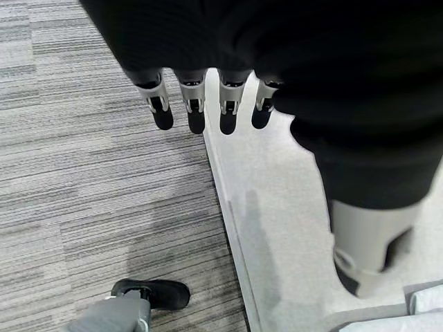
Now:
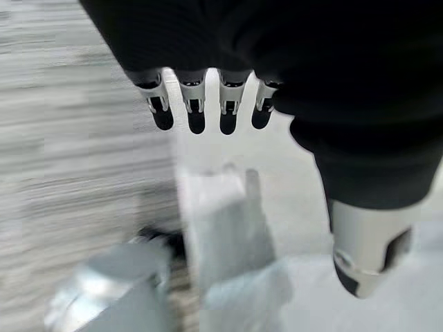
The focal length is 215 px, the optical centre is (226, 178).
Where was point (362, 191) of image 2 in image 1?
on the gripper
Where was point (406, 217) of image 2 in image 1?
on the gripper
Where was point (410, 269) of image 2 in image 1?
out of view
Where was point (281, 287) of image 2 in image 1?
out of view
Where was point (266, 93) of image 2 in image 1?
on the gripper
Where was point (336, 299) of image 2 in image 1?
out of view
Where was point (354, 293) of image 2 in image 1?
on the gripper
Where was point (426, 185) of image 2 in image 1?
on the gripper
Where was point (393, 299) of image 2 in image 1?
out of view
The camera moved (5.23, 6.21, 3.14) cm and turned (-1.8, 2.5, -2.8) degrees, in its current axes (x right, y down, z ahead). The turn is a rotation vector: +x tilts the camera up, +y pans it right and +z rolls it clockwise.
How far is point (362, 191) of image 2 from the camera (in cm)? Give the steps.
Match in image 1: it moves with the camera, so can't triangulate
Depth ≈ 6.5 cm
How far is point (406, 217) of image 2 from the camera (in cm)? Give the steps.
Match in image 1: it moves with the camera, so can't triangulate
Depth ≈ 7.5 cm
